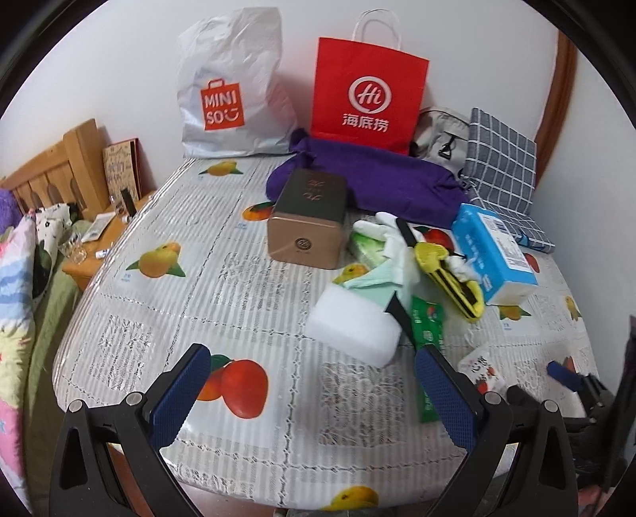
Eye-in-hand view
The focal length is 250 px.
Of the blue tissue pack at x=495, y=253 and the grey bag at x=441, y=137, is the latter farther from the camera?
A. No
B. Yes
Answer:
B.
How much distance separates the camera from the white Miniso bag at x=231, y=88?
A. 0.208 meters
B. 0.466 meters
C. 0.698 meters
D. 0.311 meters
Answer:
D.
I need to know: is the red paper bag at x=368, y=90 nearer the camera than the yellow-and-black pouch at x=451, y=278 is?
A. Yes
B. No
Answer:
B.
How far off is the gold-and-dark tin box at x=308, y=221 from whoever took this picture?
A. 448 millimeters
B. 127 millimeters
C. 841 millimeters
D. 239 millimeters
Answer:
D.
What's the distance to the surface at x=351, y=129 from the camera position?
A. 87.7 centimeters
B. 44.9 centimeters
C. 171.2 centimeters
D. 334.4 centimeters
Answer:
B.
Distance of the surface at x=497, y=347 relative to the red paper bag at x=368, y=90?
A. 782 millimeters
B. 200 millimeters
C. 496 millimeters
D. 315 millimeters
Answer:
C.
